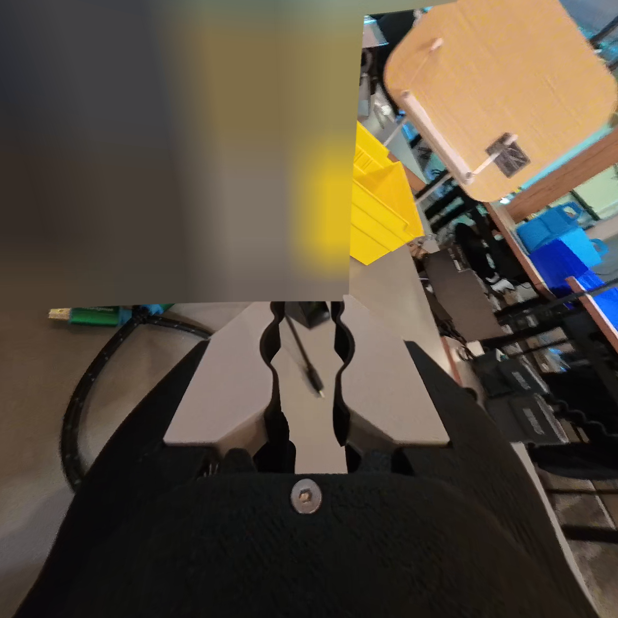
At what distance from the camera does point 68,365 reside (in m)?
0.17

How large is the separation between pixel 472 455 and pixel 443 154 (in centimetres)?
59.8

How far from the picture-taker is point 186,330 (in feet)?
0.70

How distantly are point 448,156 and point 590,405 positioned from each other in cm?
146.2

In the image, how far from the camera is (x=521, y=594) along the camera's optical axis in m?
0.04

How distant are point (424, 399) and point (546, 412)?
1.560ft

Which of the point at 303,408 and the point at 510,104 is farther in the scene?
the point at 510,104

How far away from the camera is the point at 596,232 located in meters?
2.97

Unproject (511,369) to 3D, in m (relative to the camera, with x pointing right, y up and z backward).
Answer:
(0.350, -0.106, -0.459)

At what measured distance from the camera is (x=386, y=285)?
1.538 ft

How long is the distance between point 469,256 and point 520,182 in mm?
2146

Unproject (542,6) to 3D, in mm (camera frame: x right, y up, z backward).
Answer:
(365, 472, -425)

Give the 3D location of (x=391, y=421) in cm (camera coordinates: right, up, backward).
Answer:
(2.1, -2.9, -6.7)

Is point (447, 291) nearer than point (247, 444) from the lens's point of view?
No

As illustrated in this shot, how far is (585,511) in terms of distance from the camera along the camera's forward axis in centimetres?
223.2

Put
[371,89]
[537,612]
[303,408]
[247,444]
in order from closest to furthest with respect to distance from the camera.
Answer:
[537,612]
[247,444]
[303,408]
[371,89]

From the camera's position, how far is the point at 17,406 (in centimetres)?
14.5

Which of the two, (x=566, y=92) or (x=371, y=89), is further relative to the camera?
(x=371, y=89)

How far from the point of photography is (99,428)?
0.16 m

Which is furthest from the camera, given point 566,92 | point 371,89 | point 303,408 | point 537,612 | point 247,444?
point 371,89

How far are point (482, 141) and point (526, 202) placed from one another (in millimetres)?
2607

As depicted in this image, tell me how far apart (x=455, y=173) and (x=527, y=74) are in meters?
0.17

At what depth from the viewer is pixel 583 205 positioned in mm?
4291
